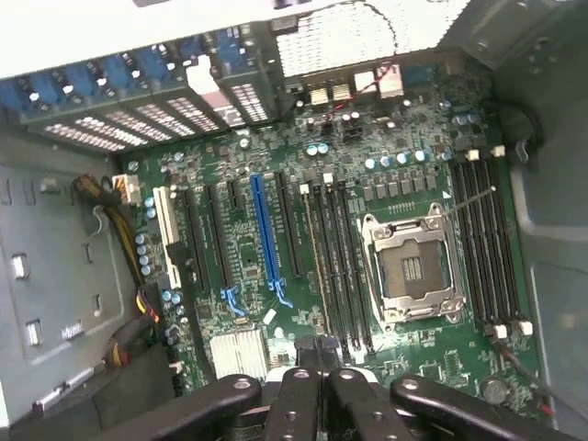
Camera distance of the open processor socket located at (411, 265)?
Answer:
about 0.303 m
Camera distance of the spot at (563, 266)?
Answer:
about 0.254 m
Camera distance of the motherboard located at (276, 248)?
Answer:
about 0.311 m
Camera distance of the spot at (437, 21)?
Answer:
about 0.223 m
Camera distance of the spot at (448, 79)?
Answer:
about 0.289 m
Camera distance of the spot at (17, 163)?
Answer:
about 0.211 m
